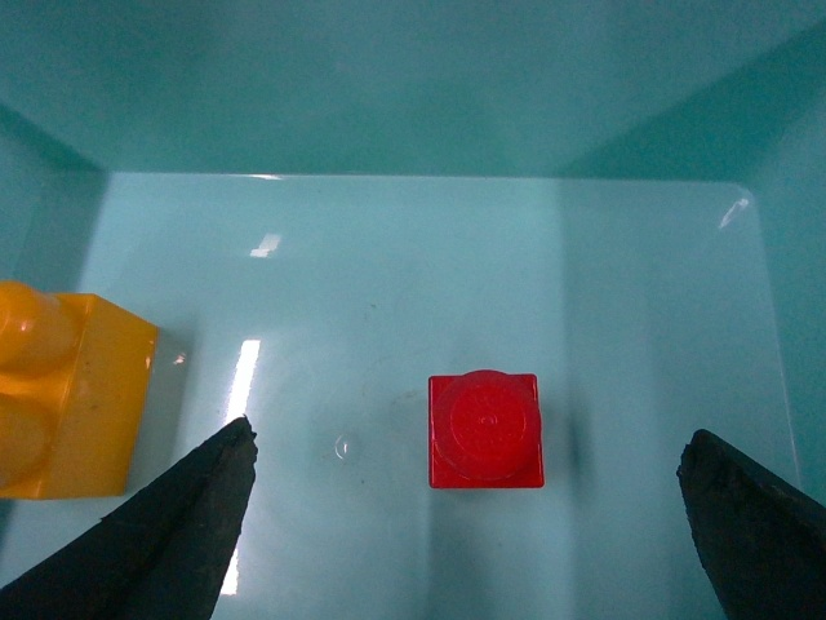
Right now, the red block at (485, 420) is 3 centimetres from the gripper tips.
